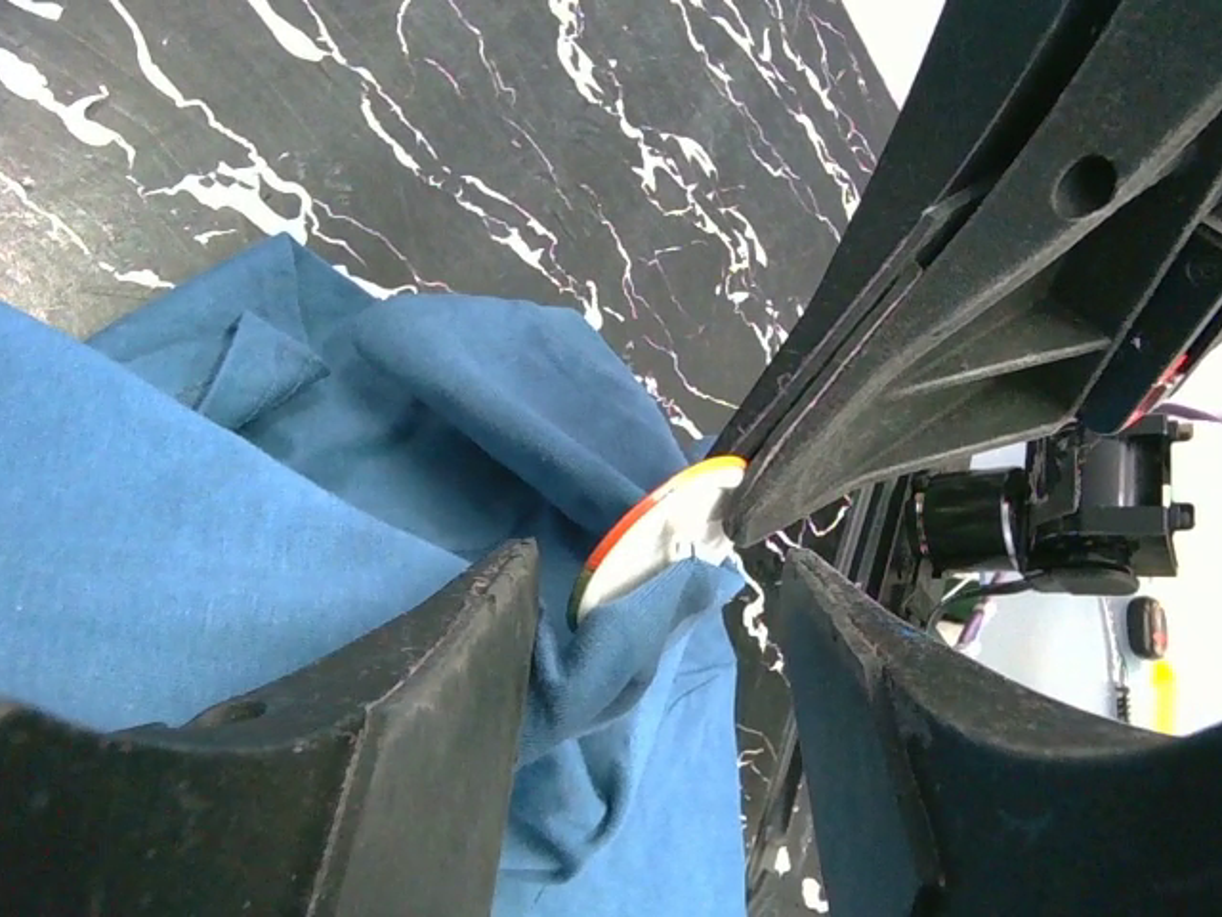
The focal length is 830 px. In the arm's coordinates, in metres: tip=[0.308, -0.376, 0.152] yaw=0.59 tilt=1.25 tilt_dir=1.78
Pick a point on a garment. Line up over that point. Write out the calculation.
Garment: at (180, 495)
Spot straight below the gripper: (655, 564)
Error right in the picture ≈ -0.057 m
Error up in the picture ≈ 0.013 m
Picture right, in the arm's axes = (cos(yaw), sin(yaw)) = (cos(0.59), sin(0.59)) = (0.831, 0.556)
Picture up, in the arm's axes = (-sin(yaw), cos(yaw)) = (-0.556, 0.831)
Move = error right * picture right + error up * picture up = -0.057 * (0.831, 0.556) + 0.013 * (-0.556, 0.831) = (-0.055, -0.021) m
Goal = tip + move = (0.308, -0.376) + (-0.055, -0.021) = (0.253, -0.397) m
Distance to move = sqrt((-0.055)^2 + (-0.021)^2) = 0.059 m
Already lined up (within 0.02 m)? 0.059 >= 0.02, so no
